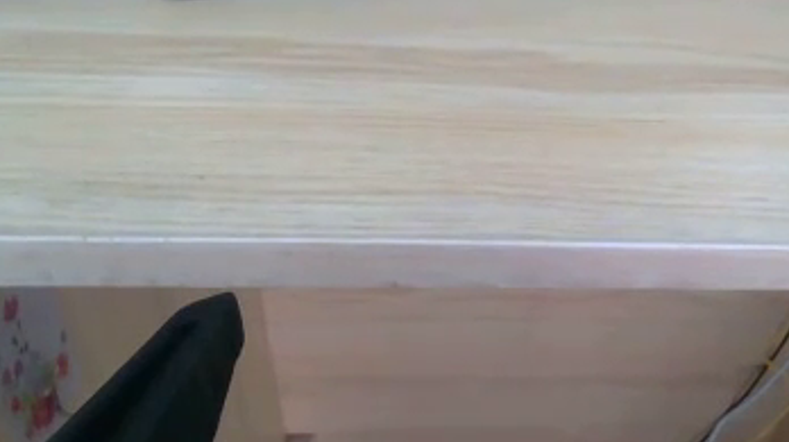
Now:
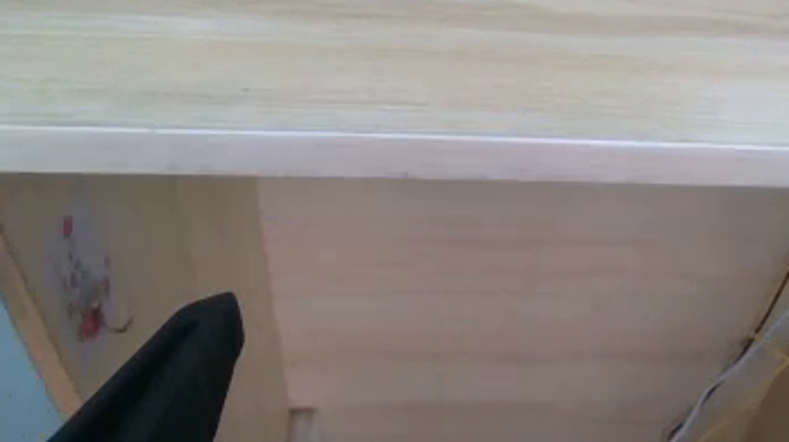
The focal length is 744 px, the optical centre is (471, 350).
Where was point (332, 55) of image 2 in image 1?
[307, 125]
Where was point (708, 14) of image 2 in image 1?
[745, 62]
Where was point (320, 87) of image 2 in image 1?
[291, 171]
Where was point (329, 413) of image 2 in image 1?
[326, 439]
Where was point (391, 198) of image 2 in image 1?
hidden
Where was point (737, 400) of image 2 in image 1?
[752, 425]
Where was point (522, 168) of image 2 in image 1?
[533, 276]
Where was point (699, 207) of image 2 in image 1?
hidden
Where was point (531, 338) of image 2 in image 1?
[537, 365]
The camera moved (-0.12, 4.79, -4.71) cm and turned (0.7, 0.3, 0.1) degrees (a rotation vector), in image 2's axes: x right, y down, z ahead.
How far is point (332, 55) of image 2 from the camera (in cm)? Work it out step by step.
Match in image 1: (307, 125)
Lens distortion: small
With the camera's turn undone = (307, 125) rotated by (-0.7, -0.3, -0.1) degrees = (303, 135)
Parallax in y = 135 - 55 = 80 px
Pixels from centre = 135 - 350 = -215 px
Depth = (focal length * move down - pixels from centre * move ahead) / parallax = (744 * 4.79 - (-215) * (-4.71)) / 80 = (3563.76 - 1012.65) / 80 = 2551.11 / 80 = 31.9 cm
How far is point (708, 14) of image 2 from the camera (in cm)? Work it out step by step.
Match in image 1: (745, 62)
Lens distortion: small
With the camera's turn undone = (745, 62) rotated by (-0.7, -0.3, -0.1) degrees = (739, 72)
Parallax in y = 72 - 14 = 58 px
Pixels from centre = 72 - 350 = -278 px
Depth = (focal length * move down - pixels from centre * move ahead) / parallax = (744 * 4.79 - (-278) * (-4.71)) / 58 = (3563.76 - 1309.38) / 58 = 2254.38 / 58 = 38.9 cm
